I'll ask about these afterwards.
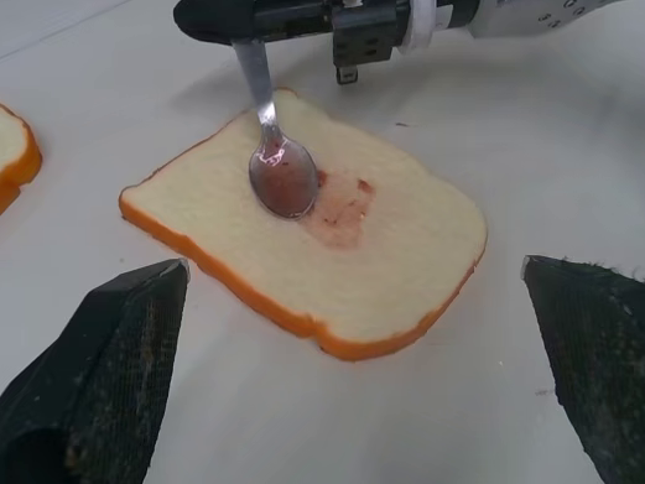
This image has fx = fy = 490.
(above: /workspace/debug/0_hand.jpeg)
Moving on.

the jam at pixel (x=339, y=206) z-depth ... 23.0 cm.
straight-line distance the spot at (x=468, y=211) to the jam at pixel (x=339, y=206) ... 6.1 cm.
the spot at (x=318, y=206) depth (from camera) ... 22.9 cm.
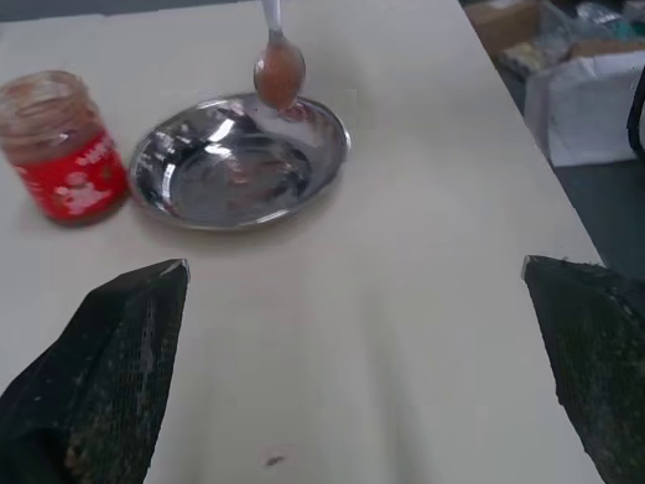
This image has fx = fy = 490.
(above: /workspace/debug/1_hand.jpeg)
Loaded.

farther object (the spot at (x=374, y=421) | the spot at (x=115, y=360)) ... The spot at (x=374, y=421).
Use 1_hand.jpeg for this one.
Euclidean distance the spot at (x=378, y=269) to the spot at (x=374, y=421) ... 8.6 cm.
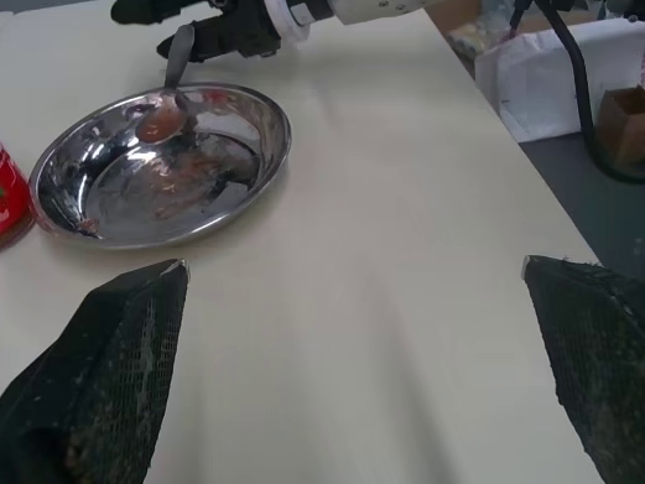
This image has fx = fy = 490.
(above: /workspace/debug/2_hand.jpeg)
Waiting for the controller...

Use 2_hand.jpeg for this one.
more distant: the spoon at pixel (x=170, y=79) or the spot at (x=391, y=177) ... The spoon at pixel (x=170, y=79).
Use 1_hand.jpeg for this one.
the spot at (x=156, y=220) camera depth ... 31.6 cm.
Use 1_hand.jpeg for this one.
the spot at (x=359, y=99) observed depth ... 39.4 cm.
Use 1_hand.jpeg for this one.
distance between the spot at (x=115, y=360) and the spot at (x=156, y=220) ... 26.3 cm.
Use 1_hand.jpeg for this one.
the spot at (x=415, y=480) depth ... 19.2 cm.
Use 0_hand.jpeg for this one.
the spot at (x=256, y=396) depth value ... 18.0 cm.
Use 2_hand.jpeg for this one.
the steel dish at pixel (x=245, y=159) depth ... 28.5 cm.
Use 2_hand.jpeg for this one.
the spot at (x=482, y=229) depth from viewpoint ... 24.1 cm.
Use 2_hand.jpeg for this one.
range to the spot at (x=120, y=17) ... 32.4 cm.
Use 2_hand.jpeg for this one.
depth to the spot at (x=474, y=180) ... 26.6 cm.
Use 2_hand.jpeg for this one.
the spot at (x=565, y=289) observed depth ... 8.3 cm.
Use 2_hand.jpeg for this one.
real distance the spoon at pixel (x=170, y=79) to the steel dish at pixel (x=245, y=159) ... 10.7 cm.
